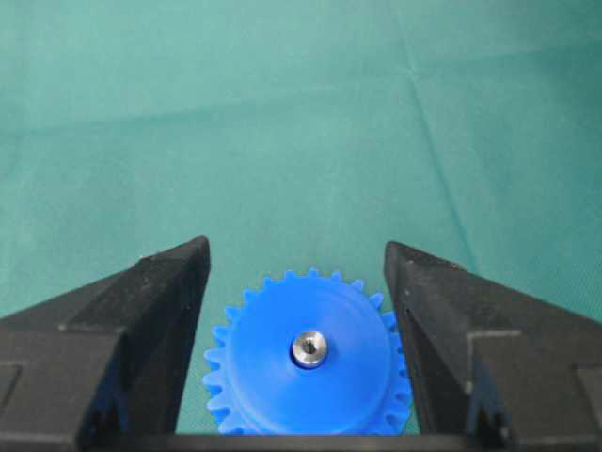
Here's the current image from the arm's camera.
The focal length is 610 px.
How much is the distance from the shaft at (x=308, y=347) to the medium gear at (x=310, y=371)? Measure in inches.

0.3

For my lab report, what is the width of the shaft? Measure in inches.

0.5

How far away from the viewer does the medium gear sit? Measure in inches.

8.3

distance from camera to the shaft? Measure in inches.

8.4

